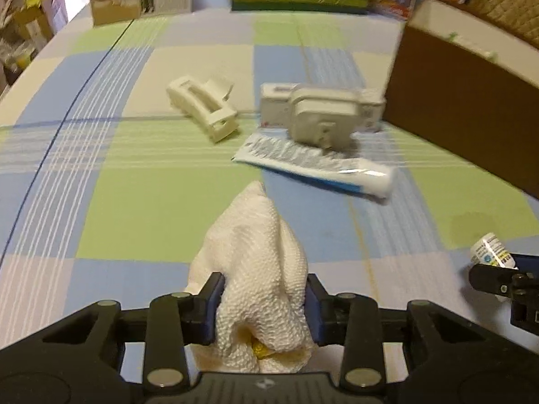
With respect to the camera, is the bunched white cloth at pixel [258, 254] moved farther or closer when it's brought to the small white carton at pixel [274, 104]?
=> farther
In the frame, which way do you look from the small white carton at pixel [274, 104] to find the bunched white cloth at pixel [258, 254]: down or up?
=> down
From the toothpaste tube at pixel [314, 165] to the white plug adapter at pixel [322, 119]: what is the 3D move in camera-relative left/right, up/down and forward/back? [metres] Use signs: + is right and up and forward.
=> [0.007, 0.041, -0.002]
